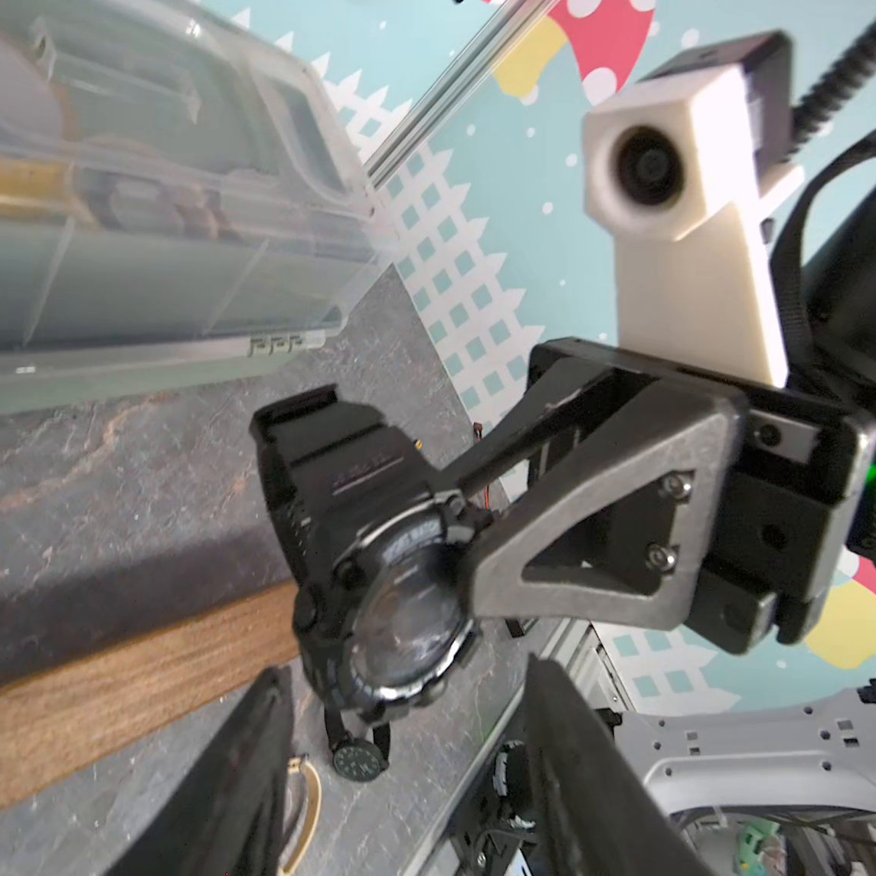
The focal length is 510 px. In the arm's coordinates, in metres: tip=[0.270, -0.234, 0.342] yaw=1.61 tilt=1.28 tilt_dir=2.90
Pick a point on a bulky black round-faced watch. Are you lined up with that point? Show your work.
Bulky black round-faced watch: pixel (405, 618)
Going straight down, the gripper lands at: (328, 716)
Offset right in the image ≈ 0.009 m
Offset up in the image ≈ 0.017 m
Image right, in the arm's axes = (cos(yaw), sin(yaw)) = (cos(1.61), sin(1.61)) = (-0.039, 0.999)
Image up, in the arm's axes = (-sin(yaw), cos(yaw)) = (-0.999, -0.039)
Move = offset right × image right + offset up × image up = 0.009 × (-0.039, 0.999) + 0.017 × (-0.999, -0.039) = (-0.017, 0.008) m
Goal = tip + move = (0.270, -0.234) + (-0.017, 0.008) = (0.253, -0.226) m
Distance to move = √((-0.017)² + 0.008²) = 0.019 m
Lined up (within 0.02 m)? 0.019 < 0.02, so yes
